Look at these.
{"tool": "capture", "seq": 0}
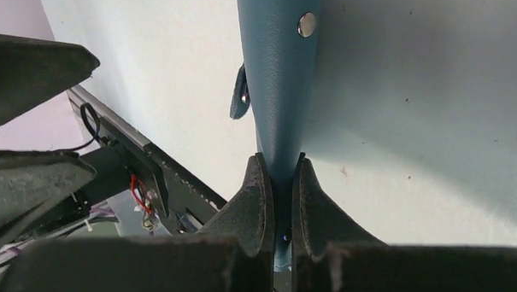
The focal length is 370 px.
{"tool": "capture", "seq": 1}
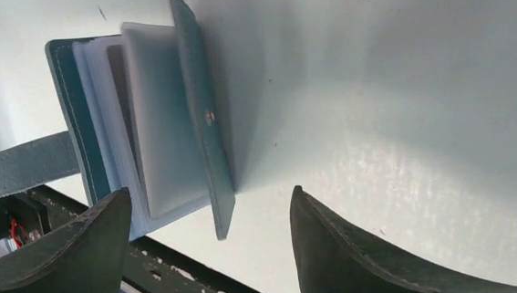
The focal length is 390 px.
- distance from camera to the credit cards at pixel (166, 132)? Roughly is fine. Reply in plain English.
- 19 cm, roughly.
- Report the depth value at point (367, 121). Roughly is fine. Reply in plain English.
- Estimated at 18 cm.
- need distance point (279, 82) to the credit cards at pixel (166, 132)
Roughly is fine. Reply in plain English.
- Roughly 6 cm in a straight line.
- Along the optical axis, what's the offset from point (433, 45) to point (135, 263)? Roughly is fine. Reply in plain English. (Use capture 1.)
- It's 17 cm deeper.
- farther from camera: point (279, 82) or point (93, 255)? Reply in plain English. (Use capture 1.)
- The farther one is point (279, 82).
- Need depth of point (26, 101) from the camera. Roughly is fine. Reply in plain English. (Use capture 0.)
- The depth is 17 cm.
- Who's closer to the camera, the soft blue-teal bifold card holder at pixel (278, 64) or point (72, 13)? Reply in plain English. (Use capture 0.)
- I'd say the soft blue-teal bifold card holder at pixel (278, 64).
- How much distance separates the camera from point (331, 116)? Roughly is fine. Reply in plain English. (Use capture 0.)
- Point (331, 116) sits about 17 cm away.
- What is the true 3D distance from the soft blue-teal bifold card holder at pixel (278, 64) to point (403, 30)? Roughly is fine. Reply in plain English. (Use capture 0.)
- Looks like 5 cm.
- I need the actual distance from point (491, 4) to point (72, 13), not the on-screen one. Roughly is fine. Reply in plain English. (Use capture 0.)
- It comes to 49 cm.
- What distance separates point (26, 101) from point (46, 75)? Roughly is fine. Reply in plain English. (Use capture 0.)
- It's about 2 cm.
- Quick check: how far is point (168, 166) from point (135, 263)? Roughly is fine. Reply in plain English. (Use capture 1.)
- Around 17 cm.
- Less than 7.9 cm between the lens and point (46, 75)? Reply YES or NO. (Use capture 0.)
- NO
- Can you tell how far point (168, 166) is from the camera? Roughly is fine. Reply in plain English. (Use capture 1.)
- Approximately 19 cm.
